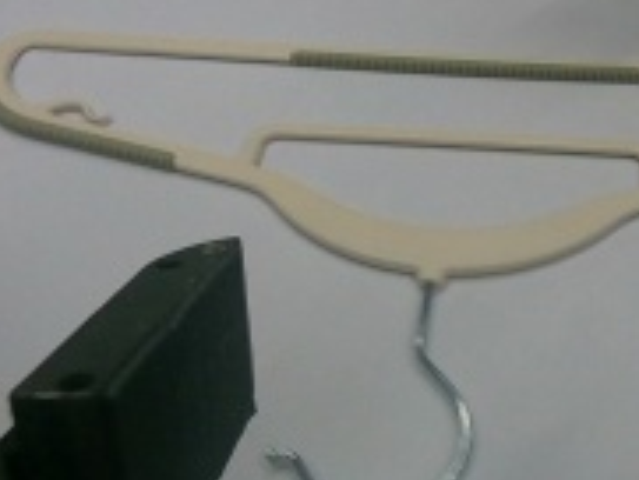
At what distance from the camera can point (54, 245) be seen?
277mm

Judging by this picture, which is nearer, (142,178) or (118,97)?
(142,178)

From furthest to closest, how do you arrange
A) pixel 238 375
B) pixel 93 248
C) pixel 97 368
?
pixel 93 248 → pixel 238 375 → pixel 97 368

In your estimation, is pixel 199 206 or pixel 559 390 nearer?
pixel 559 390

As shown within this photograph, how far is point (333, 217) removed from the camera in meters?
0.267

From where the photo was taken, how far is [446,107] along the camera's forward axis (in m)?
0.304

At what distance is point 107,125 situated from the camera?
32.2cm

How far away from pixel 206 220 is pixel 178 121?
61 mm

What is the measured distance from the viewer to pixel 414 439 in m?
0.204

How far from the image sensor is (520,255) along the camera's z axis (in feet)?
0.800

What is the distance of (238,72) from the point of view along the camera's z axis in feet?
1.108

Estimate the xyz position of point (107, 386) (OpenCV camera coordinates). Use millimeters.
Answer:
(-18, 13, 72)

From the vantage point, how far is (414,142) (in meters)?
0.290

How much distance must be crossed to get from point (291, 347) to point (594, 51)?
7.60 inches

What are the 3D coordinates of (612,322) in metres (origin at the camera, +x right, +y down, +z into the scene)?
(0.088, 0.025, 0.220)

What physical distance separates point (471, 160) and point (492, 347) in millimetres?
85

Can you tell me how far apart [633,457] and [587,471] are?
1.3 centimetres
